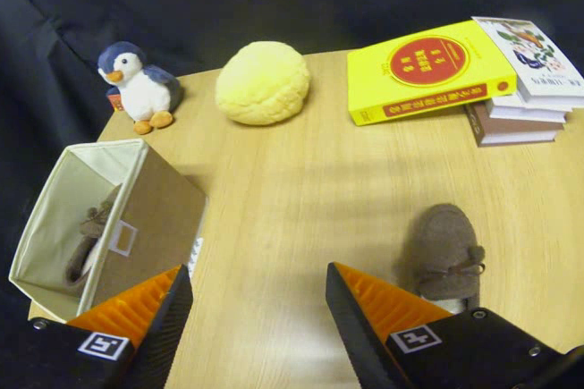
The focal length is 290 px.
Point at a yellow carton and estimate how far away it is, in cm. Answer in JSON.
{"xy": [432, 70], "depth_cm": 37.6}
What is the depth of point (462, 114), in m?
0.393
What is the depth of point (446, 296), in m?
0.204
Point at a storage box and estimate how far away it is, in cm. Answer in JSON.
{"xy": [158, 208], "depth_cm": 34.4}
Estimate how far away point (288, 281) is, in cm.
34.3
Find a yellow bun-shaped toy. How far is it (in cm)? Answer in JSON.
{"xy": [266, 76], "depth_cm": 44.3}
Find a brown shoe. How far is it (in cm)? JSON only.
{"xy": [444, 250], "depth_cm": 24.1}
